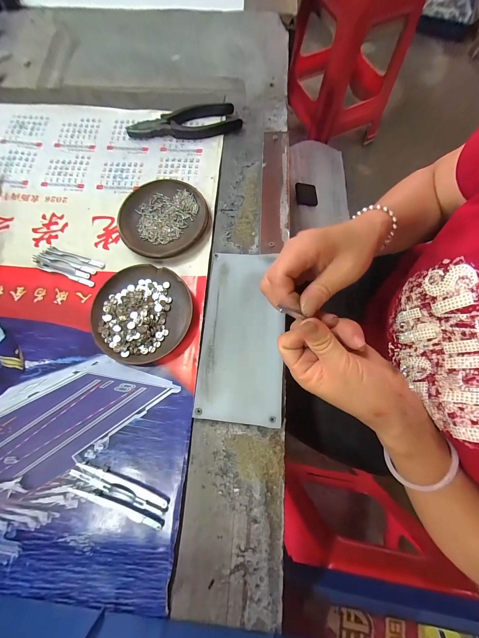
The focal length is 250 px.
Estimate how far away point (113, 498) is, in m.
0.248
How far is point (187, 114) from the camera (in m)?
0.362
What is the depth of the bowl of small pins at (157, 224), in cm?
33.0
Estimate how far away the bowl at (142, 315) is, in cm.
29.5
